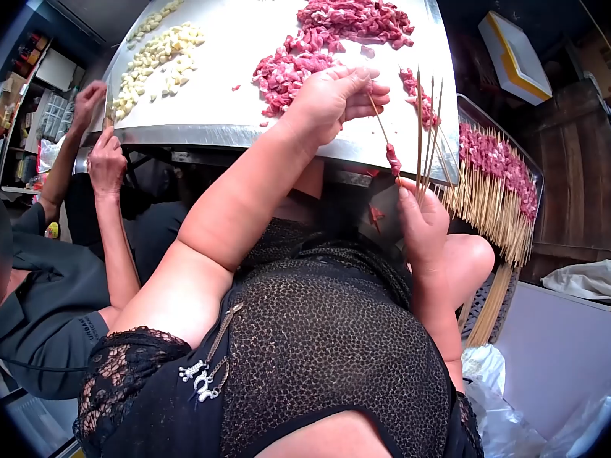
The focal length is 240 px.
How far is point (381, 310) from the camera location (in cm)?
24.8

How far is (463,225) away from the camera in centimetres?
50.4

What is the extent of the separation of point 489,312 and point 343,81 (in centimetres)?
82.0

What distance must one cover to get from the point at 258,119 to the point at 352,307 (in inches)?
11.92

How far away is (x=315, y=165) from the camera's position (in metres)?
0.411

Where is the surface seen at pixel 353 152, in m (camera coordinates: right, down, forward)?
(0.070, -0.114, 0.330)

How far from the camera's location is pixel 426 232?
0.268 m

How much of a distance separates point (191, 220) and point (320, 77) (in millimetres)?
227

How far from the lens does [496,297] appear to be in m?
0.577

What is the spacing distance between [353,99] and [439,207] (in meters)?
0.178

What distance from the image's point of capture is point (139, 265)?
0.368 metres

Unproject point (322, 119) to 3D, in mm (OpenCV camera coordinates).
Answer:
(18, -115, 226)

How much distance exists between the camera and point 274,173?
0.251m

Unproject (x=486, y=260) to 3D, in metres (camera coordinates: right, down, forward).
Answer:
(0.364, 0.067, 0.367)

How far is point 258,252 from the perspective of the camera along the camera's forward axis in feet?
1.321

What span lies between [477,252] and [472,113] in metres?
0.534

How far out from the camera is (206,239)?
251mm
